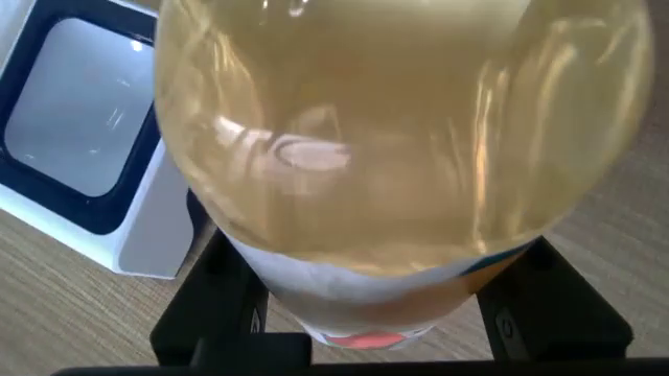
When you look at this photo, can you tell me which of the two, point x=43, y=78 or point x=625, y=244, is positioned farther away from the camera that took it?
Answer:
Point x=625, y=244.
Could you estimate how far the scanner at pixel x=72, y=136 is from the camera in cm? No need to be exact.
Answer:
Depth: 14cm.
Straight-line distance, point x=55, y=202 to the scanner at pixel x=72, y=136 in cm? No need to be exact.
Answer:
Best guess: 3cm.
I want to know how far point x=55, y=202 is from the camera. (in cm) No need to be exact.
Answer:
The depth is 14cm.
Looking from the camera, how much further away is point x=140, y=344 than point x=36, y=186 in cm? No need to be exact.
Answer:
4cm.
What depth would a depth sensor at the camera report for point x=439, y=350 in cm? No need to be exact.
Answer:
17cm from the camera.
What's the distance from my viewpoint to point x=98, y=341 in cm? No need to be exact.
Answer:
Roughly 18cm from the viewpoint.
